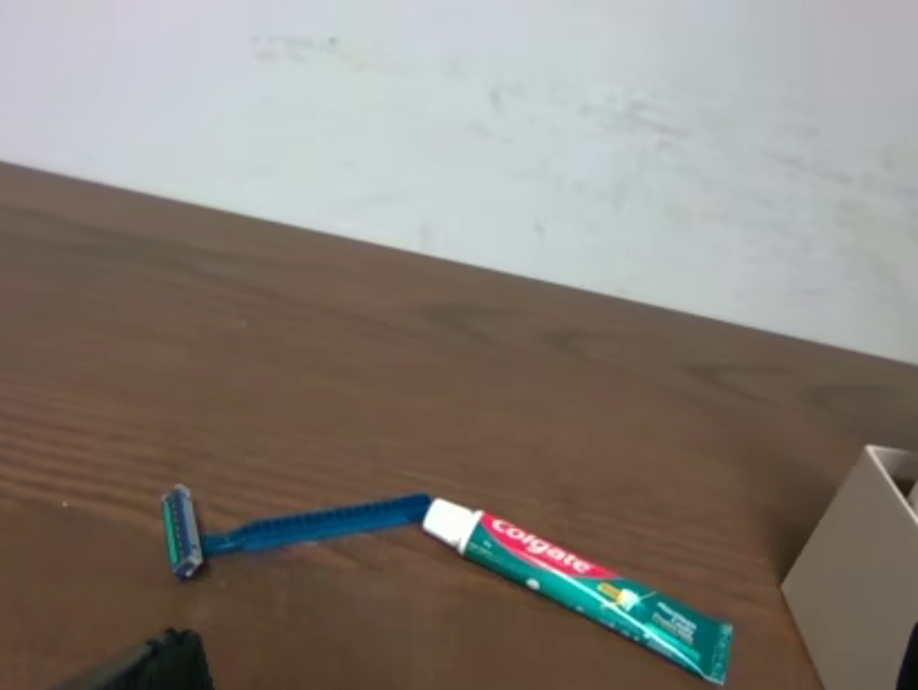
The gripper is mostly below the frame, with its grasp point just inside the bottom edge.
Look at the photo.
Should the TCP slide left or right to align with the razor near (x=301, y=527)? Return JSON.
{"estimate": "left"}
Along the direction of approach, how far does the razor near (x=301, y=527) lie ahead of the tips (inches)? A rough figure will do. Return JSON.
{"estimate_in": 8}
